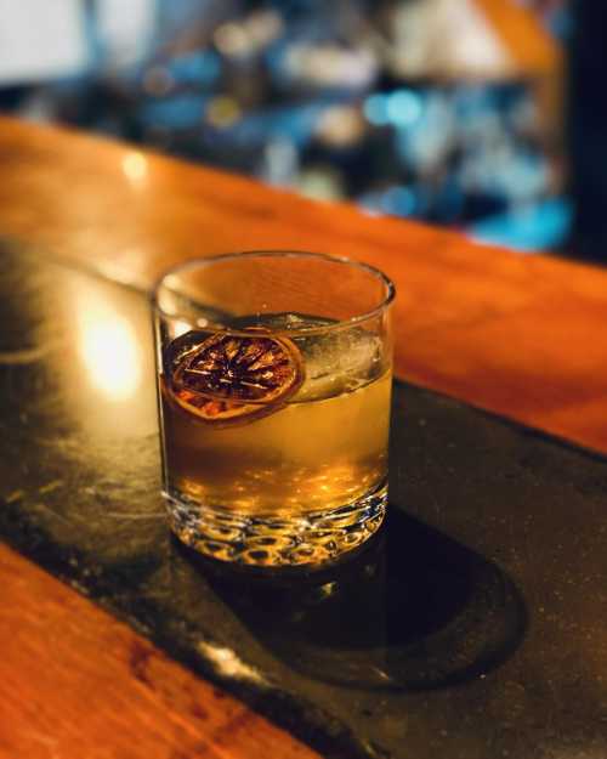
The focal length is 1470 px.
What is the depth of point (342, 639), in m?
0.487
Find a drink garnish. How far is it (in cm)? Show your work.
Pixel: (237, 377)
Endpoints: (171, 390), (302, 363)
Size in pixels = √((302 − 171)² + (390 − 363)²) = 134 px
Physical size ≈ 4.6 cm
Depth = focal length × physical size / size in pixels = 1470 × 4.6 / 134 = 50.5 cm
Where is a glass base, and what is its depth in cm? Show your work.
Pixel: (276, 531)
Endpoints: (176, 533), (378, 528)
Size in pixels = √((378 − 176)² + (533 − 528)²) = 202 px
Physical size ≈ 7.1 cm
Depth = focal length × physical size / size in pixels = 1470 × 7.1 / 202 = 51.7 cm
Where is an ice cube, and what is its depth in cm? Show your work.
Pixel: (339, 362)
Endpoints: (298, 392), (380, 343)
Size in pixels = √((380 − 298)² + (392 − 343)²) = 96 px
Physical size ≈ 3.3 cm
Depth = focal length × physical size / size in pixels = 1470 × 3.3 / 96 = 50.5 cm
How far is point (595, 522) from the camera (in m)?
0.562
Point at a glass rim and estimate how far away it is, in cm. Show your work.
Pixel: (282, 254)
Endpoints: (155, 281), (393, 295)
Size in pixels = √((393 − 155)² + (295 − 281)²) = 238 px
Physical size ≈ 8.7 cm
Depth = focal length × physical size / size in pixels = 1470 × 8.7 / 238 = 53.7 cm
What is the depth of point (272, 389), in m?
0.500
